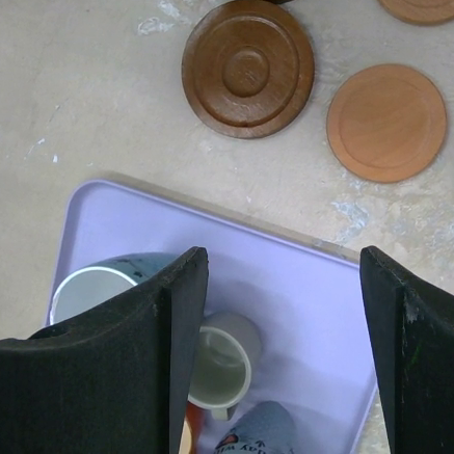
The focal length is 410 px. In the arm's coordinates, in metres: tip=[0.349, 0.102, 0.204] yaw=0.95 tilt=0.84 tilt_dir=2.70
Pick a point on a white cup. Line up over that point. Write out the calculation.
White cup: pixel (232, 335)
Going straight down, the gripper lands at: (331, 213)
Gap right in the picture ~ -0.070 m
Gap up in the picture ~ -0.089 m
Picture right, in the arm's axes = (cos(yaw), sin(yaw)) = (cos(0.95), sin(0.95)) = (0.582, 0.813)
Picture up, in the arm's axes = (-sin(yaw), cos(yaw)) = (-0.813, 0.582)
Move = gap right * picture right + gap up * picture up = -0.070 * (0.582, 0.813) + (-0.089) * (-0.813, 0.582) = (0.032, -0.109) m
Goal = tip + move = (0.349, 0.102) + (0.032, -0.109) = (0.381, -0.007) m
Length of the move = sqrt(0.032**2 + (-0.109)**2) = 0.114 m
Already lined up (within 0.02 m)? 0.114 >= 0.02, so no
